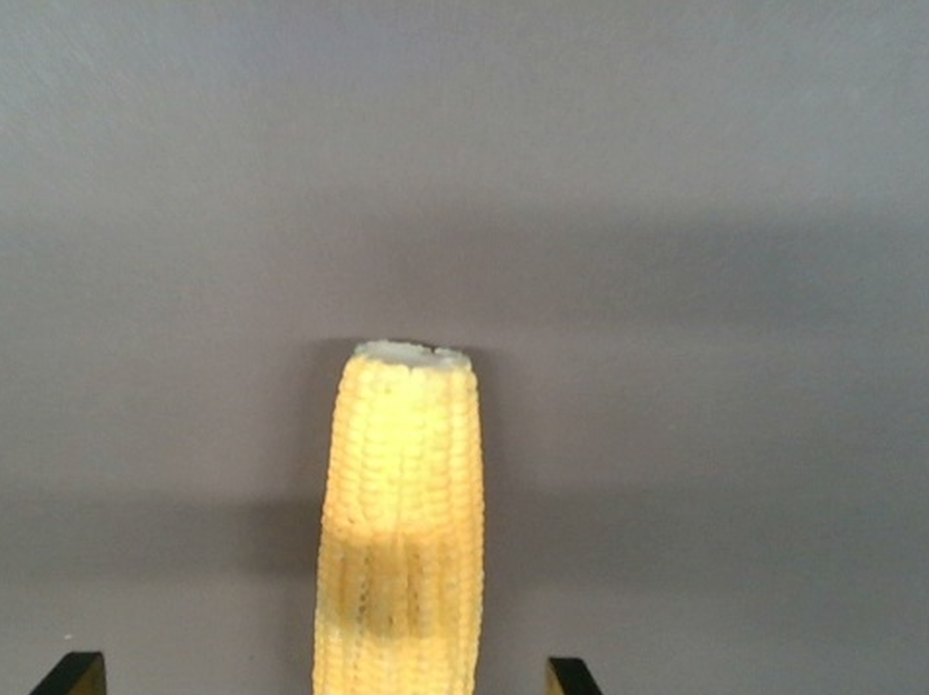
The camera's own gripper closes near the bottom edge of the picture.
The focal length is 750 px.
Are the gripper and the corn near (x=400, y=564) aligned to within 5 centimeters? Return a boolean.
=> True
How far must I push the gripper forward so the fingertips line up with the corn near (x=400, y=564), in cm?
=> 3.6
